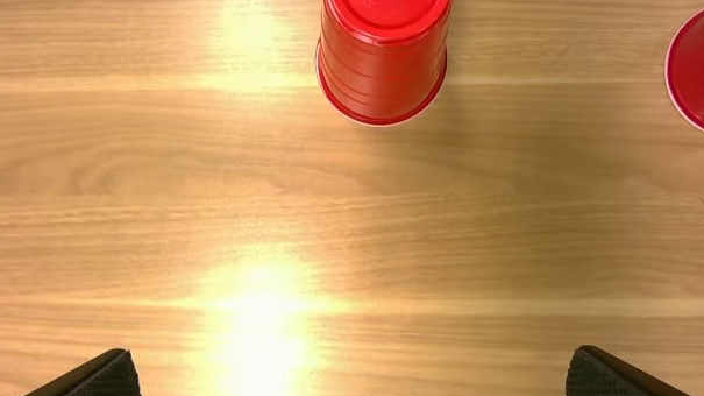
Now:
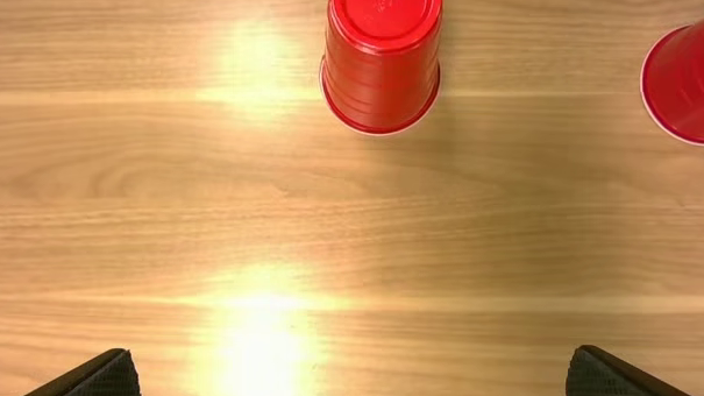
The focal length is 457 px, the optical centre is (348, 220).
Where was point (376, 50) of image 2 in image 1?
[377, 40]
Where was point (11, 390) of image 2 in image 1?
out of view
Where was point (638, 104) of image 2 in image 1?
[661, 92]
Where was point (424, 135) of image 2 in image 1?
[428, 126]
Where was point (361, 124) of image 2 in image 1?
[360, 114]
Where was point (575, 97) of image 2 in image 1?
[593, 84]
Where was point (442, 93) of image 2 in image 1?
[449, 80]
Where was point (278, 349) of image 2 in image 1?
[274, 354]
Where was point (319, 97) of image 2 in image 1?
[315, 84]
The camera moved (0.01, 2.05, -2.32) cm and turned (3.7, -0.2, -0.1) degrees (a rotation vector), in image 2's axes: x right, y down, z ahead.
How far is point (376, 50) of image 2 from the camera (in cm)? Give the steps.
Match in image 1: (377, 40)
Lens distortion: small
Corrected for the turn = (377, 40) rotated by (-3.7, 0.2, 0.1) degrees = (378, 73)
Disparity in y = 73 - 50 = 23 px
Pixels from centre = 73 - 220 = -147 px
Depth = (focal length * move down - pixels from centre * move ahead) / disparity = (457 * 2.05 - (-147) * (-2.32)) / 23 = (936.85 - 341.04) / 23 = 595.81 / 23 = 25.9 cm
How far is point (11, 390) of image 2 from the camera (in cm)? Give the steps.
Match in image 1: out of view, so can't triangulate
Depth ~ 35.5 cm
